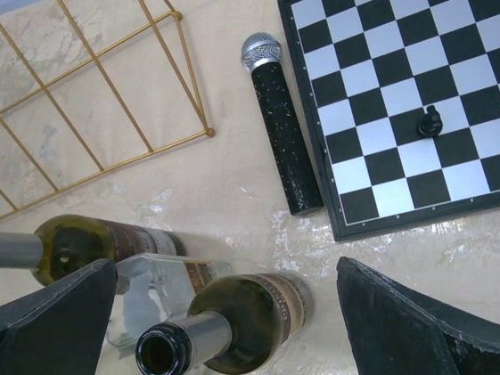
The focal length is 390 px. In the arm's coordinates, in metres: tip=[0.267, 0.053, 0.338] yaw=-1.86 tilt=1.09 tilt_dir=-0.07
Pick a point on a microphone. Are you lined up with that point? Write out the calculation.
Microphone: pixel (260, 49)
Spot straight below the gripper: (330, 302)
Offset right in the picture ~ -0.055 m
Offset up in the picture ~ 0.294 m
Picture right, in the arm's axes = (cos(yaw), sin(yaw)) = (cos(-1.86), sin(-1.86)) = (-0.285, -0.958)
Picture up, in the arm's axes = (-sin(yaw), cos(yaw)) = (0.958, -0.285)
Move = offset right * picture right + offset up * picture up = -0.055 * (-0.285, -0.958) + 0.294 * (0.958, -0.285) = (0.297, -0.031) m
New position = tip + move = (0.267, 0.053) + (0.297, -0.031) = (0.564, 0.022) m
Distance to move = sqrt(0.297**2 + (-0.031)**2) = 0.299 m
Lined up (within 0.02 m)? 0.299 >= 0.02, so no
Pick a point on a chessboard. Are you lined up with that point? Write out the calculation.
Chessboard: pixel (491, 60)
Spot straight below the gripper: (330, 302)
Offset right in the picture ~ 0.183 m
Offset up in the picture ~ 0.242 m
Picture right, in the arm's axes = (cos(yaw), sin(yaw)) = (cos(-1.86), sin(-1.86)) = (-0.285, -0.958)
Picture up, in the arm's axes = (-sin(yaw), cos(yaw)) = (0.958, -0.285)
Move = offset right * picture right + offset up * picture up = 0.183 * (-0.285, -0.958) + 0.242 * (0.958, -0.285) = (0.180, -0.244) m
New position = tip + move = (0.267, 0.053) + (0.180, -0.244) = (0.447, -0.191) m
Distance to move = sqrt(0.180**2 + (-0.244)**2) = 0.303 m
Lined up (within 0.02 m)? 0.303 >= 0.02, so no
